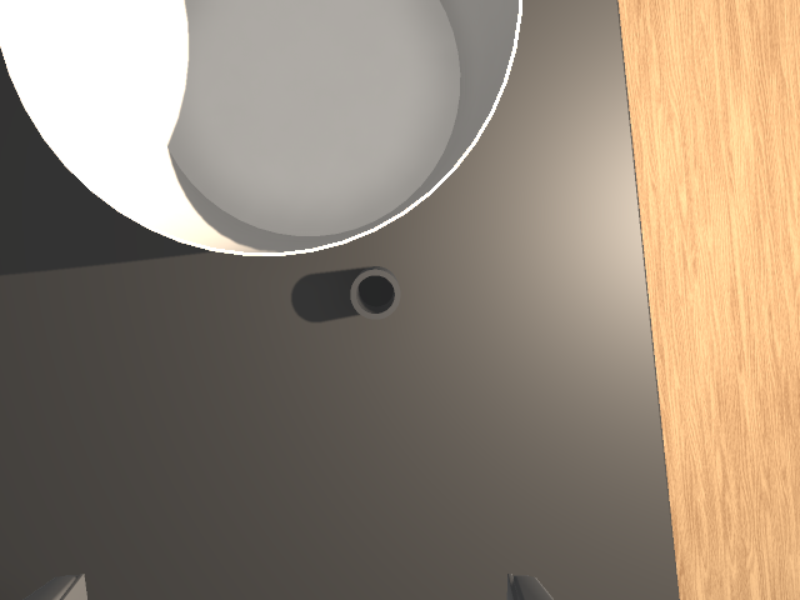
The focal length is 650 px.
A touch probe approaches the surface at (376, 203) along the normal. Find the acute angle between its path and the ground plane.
90°
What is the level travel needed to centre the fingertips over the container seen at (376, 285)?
3 centimetres
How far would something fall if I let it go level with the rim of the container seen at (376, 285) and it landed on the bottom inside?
4 centimetres
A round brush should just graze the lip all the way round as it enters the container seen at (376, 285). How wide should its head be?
3 centimetres
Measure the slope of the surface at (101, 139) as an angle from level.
88°
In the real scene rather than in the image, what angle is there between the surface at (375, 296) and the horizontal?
0°
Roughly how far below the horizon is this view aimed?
84°
